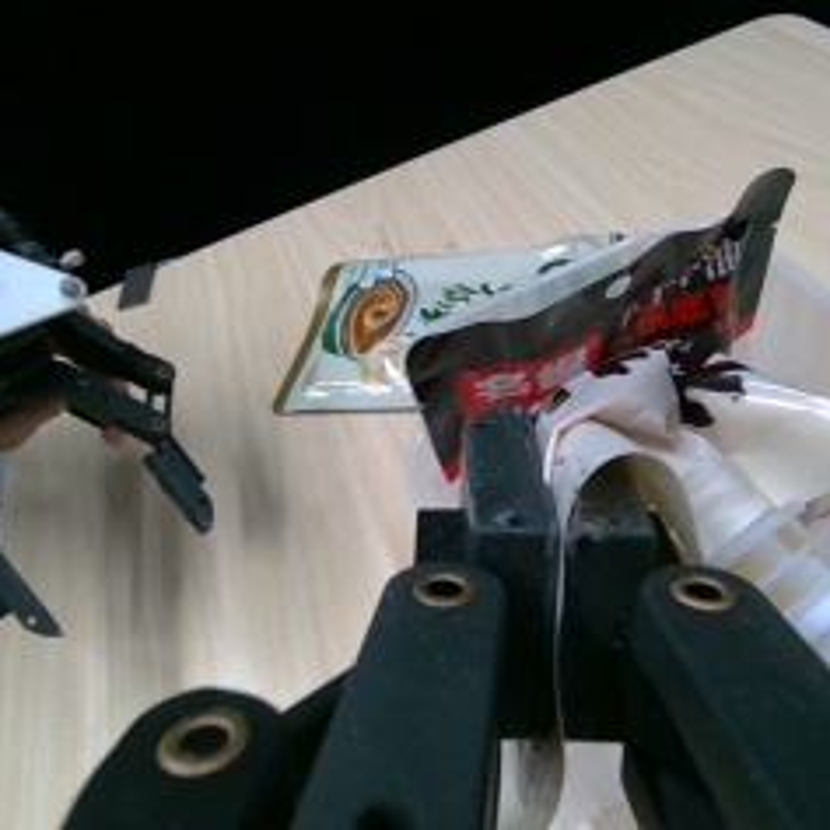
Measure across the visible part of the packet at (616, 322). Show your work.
Actual size ≈ 11.4 cm
Edge pixels: (423, 412), (769, 251)
Apparent size = √((769 − 423)² + (412 − 251)²) = 382 px
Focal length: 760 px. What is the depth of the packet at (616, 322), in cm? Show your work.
Depth = focal length × actual size / apparent size = 760 × 11.4 / 382 = 22.7 cm
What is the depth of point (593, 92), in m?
0.555
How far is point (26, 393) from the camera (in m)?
0.298
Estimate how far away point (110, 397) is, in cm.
30.8
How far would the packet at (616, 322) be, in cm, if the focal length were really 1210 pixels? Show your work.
Depth = focal length × actual size / apparent size = 1210 × 11.4 / 382 = 36.1 cm
